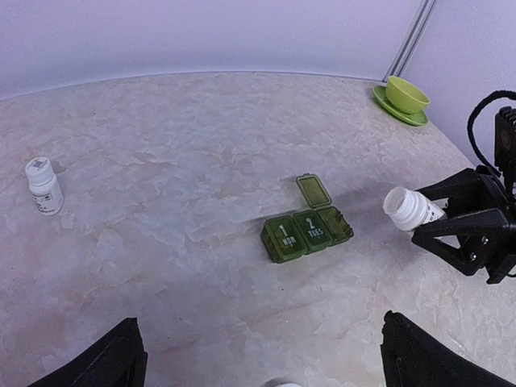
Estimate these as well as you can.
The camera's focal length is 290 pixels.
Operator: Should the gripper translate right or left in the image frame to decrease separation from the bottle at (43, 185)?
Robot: left
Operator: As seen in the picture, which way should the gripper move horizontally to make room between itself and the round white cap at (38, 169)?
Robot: right
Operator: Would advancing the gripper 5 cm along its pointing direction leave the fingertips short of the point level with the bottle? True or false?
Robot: true
